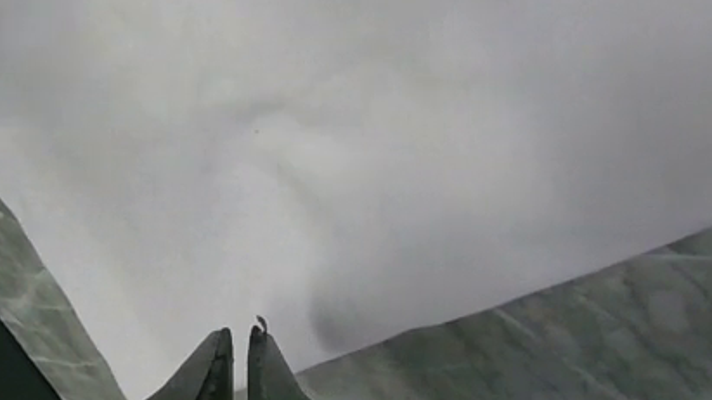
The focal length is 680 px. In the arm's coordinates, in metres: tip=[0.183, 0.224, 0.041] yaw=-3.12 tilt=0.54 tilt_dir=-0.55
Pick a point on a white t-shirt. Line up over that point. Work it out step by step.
White t-shirt: pixel (387, 111)
Spot straight below the gripper: (299, 274)
Gap right in the picture ≈ 0.019 m
Gap up in the picture ≈ 0.046 m
Picture right, in the arm's axes = (cos(yaw), sin(yaw)) = (cos(-3.12), sin(-3.12)) = (-1.000, -0.022)
Picture up, in the arm's axes = (-sin(yaw), cos(yaw)) = (0.022, -1.000)
Move = gap right × picture right + gap up × picture up = 0.019 × (-1.000, -0.022) + 0.046 × (0.022, -1.000) = (-0.018, -0.046) m
New position = tip + move = (0.183, 0.224) + (-0.018, -0.046) = (0.165, 0.178) m
Distance to move = √((-0.018)² + (-0.046)²) = 0.049 m
Lined up already (within 0.02 m)? 0.049 ≥ 0.02, so no
